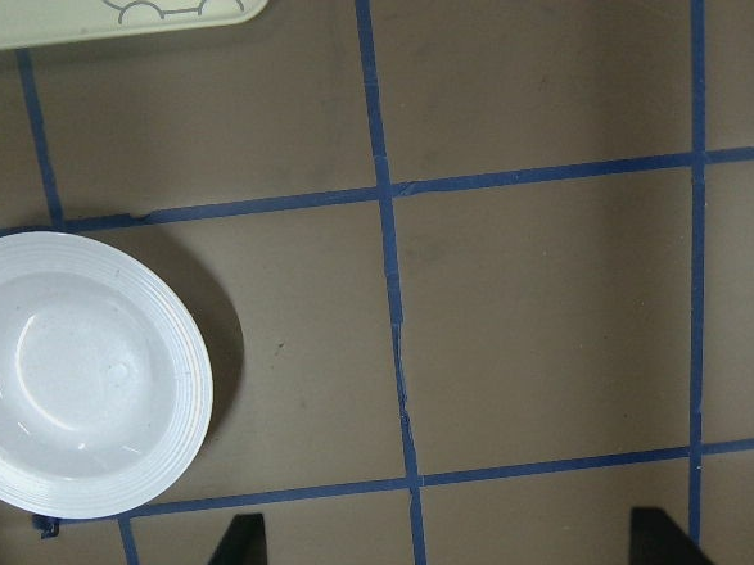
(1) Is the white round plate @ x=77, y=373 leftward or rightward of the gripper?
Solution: left
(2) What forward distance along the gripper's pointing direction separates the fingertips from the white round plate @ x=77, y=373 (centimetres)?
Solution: 30.0 centimetres
